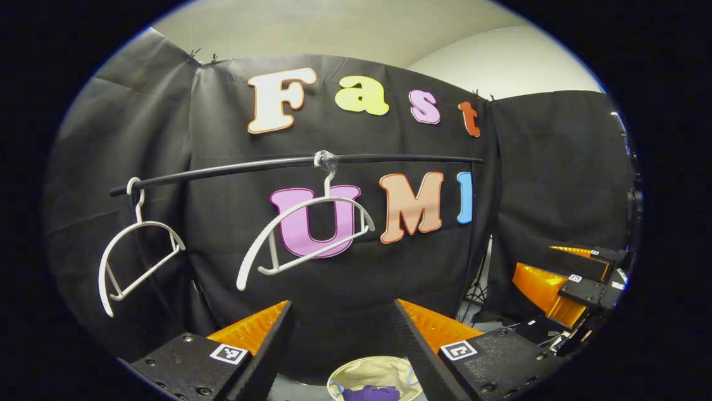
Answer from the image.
Does the point at [247, 220] appear deeper in the image than the point at [287, 214]?
(A) No
(B) Yes
=> (B)
What distance is there between the point at [199, 268] and the point at [311, 92]?
(A) 0.396 metres
(B) 3.580 metres
(C) 1.718 metres
(D) 0.825 metres
=> (D)
What's the distance from my viewpoint to the point at [330, 167]?
(A) 0.550 metres
(B) 0.337 metres
(C) 0.897 metres
=> (B)
What depth would a depth sensor at the camera report for the point at [199, 268]?
(A) 1.241 metres
(B) 0.774 metres
(C) 0.482 metres
=> (C)
How far back from the lens is the point at [311, 92]?
(A) 0.660 metres
(B) 0.354 metres
=> (A)
Find the depth of the point at [392, 280].
(A) 1.215 metres
(B) 0.468 metres
(C) 0.754 metres
(D) 1.956 metres
=> (C)
